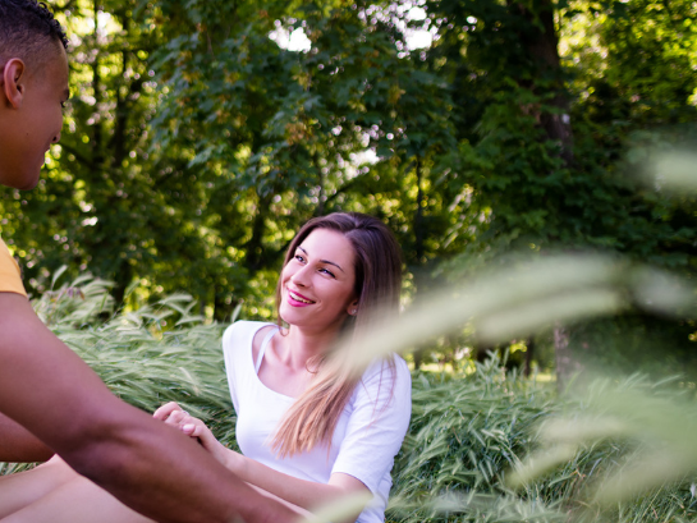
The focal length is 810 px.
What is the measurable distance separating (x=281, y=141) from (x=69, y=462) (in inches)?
170

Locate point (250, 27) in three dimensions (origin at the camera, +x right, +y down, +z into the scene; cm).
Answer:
(-67, -155, 538)

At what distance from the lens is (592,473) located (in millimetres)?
2976

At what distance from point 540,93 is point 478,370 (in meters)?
3.28

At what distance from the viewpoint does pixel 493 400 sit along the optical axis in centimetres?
354

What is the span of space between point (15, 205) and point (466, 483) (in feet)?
17.0

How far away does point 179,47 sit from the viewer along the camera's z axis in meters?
5.53

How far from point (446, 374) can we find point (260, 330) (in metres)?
2.08

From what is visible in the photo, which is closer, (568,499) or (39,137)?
(39,137)

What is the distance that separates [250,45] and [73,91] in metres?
4.35

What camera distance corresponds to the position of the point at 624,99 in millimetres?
8091

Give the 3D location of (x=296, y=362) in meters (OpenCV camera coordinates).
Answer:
(-0.17, 0.32, 2.53)

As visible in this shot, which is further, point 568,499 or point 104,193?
point 104,193

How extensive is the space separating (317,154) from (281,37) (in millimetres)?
927

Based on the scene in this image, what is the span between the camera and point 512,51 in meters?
6.68

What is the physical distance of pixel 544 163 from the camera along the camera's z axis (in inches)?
259

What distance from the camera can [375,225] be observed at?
2.55 meters

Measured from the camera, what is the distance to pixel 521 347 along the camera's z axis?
8.85m

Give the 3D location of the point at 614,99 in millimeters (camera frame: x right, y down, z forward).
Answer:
(2520, -1581, 8599)

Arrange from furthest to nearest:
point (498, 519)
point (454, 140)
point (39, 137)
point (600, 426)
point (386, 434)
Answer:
point (454, 140) → point (498, 519) → point (386, 434) → point (39, 137) → point (600, 426)

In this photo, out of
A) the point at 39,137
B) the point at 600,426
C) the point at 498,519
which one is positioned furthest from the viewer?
the point at 498,519

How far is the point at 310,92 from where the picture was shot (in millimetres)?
5289

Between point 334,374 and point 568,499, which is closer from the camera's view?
point 334,374
